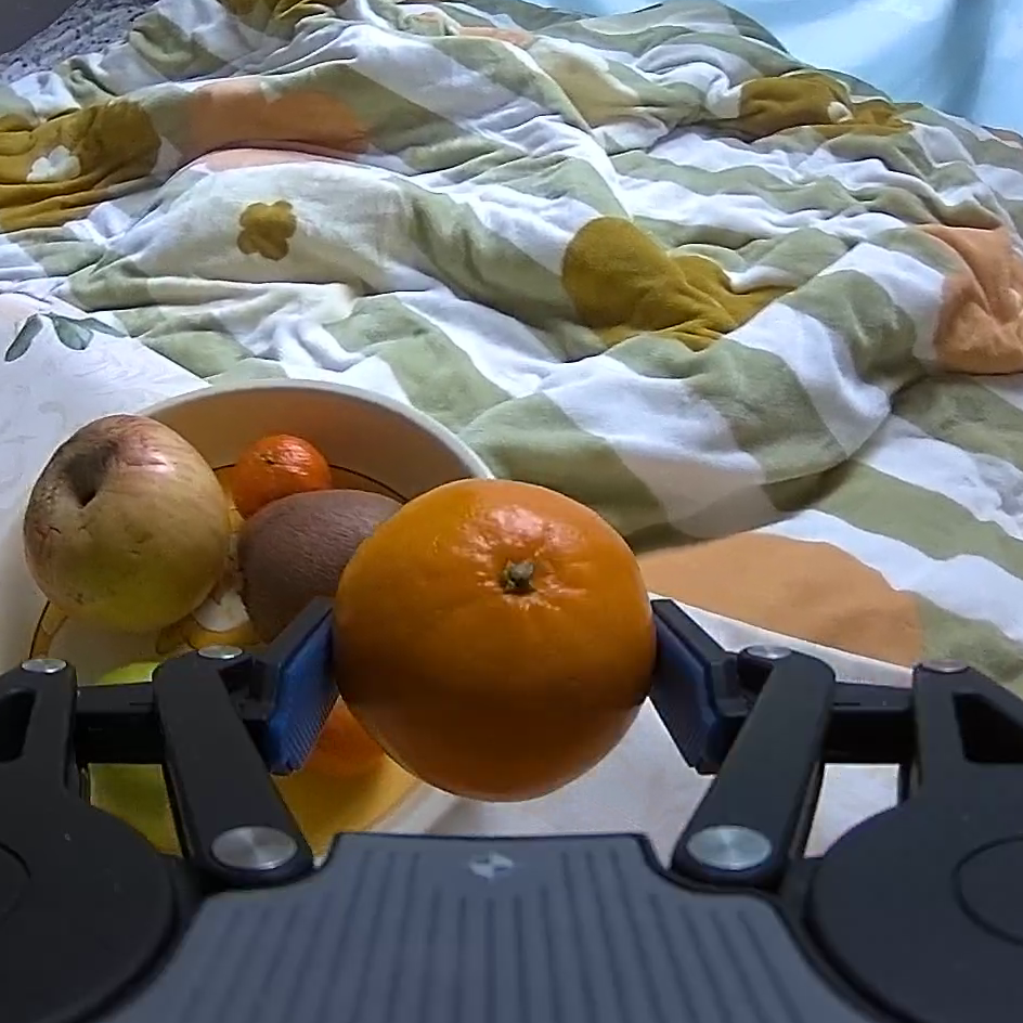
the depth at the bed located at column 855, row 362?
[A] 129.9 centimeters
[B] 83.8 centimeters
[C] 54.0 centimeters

[C] 54.0 centimeters

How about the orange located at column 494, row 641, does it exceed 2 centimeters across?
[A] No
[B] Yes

[B] Yes

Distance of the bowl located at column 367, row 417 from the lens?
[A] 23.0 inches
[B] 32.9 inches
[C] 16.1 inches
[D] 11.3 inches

[D] 11.3 inches

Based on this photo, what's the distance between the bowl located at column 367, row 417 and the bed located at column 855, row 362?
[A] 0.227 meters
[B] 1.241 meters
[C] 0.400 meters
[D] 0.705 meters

[C] 0.400 meters

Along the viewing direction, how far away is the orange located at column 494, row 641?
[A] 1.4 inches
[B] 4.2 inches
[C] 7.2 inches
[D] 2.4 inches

[B] 4.2 inches

